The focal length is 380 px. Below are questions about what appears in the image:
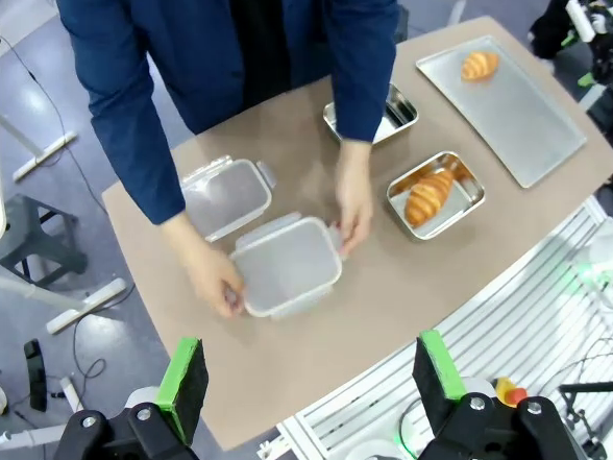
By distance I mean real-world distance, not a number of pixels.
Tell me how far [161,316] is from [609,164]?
114.9cm

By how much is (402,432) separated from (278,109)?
75.2 cm

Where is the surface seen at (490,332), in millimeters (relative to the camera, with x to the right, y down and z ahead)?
(425, 234, 781)

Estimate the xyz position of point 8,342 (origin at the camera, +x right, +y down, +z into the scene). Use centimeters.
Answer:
(-155.9, 57.5, 147.5)

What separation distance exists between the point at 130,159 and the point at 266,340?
0.384 metres

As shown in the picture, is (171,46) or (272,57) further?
(272,57)

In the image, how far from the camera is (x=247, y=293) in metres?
0.617

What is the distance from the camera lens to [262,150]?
0.784m

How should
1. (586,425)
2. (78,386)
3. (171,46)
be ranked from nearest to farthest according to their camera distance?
(171,46)
(586,425)
(78,386)

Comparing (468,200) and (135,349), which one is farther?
(135,349)

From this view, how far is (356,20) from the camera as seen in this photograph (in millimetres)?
528

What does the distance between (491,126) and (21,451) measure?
2364mm

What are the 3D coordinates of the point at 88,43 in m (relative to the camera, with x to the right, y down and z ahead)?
(-0.311, -0.267, 0.430)

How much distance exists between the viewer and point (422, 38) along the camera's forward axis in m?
0.902

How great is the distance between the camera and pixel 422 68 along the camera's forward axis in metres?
0.854

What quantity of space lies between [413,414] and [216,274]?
1.674 feet

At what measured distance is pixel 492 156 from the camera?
77.6 centimetres

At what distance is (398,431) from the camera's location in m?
0.693

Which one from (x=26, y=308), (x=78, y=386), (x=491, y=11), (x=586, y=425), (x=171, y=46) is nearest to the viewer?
(x=171, y=46)

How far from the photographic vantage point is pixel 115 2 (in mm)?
413

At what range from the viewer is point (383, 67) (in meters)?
0.569

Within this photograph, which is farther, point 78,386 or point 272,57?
point 78,386

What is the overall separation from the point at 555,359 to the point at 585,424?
0.196m
